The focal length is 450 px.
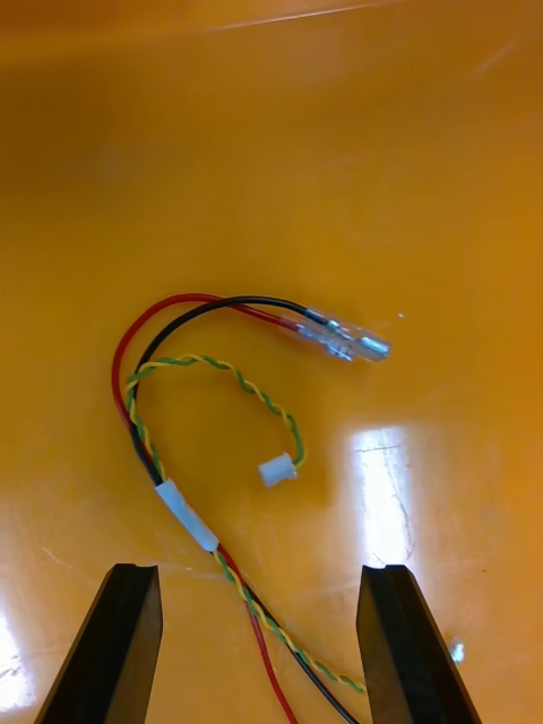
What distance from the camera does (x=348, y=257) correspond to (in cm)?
11.6

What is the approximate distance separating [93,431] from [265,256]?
0.214ft

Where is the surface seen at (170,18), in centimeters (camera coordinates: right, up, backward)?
(-2.1, 7.9, -10.2)

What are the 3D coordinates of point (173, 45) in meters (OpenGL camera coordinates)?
(-0.021, 0.075, -0.104)

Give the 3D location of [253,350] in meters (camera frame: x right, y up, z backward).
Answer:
(-0.002, 0.003, -0.119)

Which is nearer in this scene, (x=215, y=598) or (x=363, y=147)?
(x=363, y=147)

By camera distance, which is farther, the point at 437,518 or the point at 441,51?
the point at 437,518

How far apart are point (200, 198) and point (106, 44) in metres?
0.04

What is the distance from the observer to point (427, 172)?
0.11 meters

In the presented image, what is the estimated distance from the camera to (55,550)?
125mm

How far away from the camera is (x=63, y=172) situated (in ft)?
0.35

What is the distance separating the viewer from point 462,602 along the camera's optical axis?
0.14 meters

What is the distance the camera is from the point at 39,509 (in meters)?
0.12

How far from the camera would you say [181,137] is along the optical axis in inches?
4.26

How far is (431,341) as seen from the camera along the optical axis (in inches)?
4.80

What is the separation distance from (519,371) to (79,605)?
14.4 centimetres

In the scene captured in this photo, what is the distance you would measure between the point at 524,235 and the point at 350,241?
1.88 inches

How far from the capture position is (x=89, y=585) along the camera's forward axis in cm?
12.8

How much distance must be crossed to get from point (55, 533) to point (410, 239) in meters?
0.13

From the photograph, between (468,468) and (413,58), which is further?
(468,468)

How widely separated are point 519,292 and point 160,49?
4.36 inches
